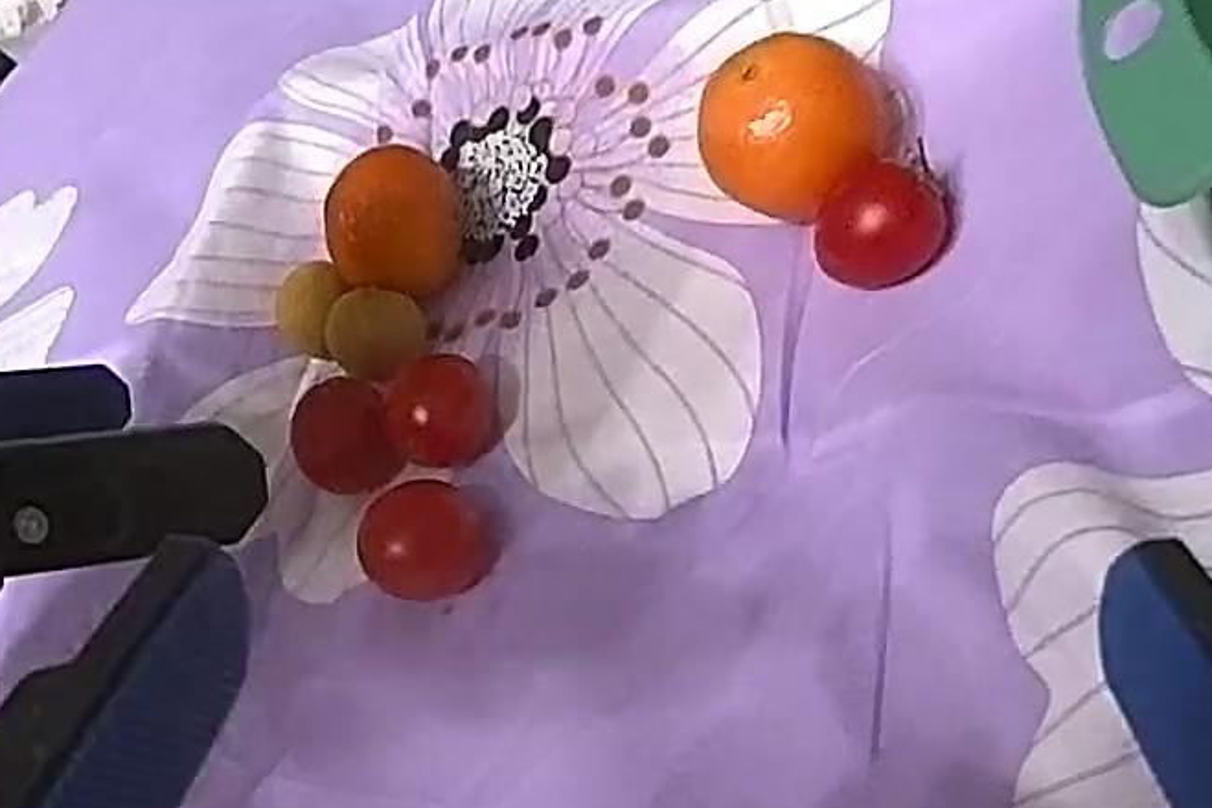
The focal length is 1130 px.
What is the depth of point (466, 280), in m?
0.319
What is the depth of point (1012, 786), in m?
0.160
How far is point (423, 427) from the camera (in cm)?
26.4
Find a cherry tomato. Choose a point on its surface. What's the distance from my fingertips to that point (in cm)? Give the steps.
Where the fingertips would meet: pixel (697, 554), depth ≈ 12.9 cm
Cherry tomato: pixel (420, 538), depth ≈ 23.7 cm
Ahead = object depth − fingertip depth = 23.7 − 12.9 = 10.8 cm
Right of the fingertips ≈ -6.0 cm
Down from the fingertips ≈ 2.8 cm
Distance = √(ahead² + right² + down²) = √(10.8² + (-6.0)² + 2.8²) = 12.7 cm
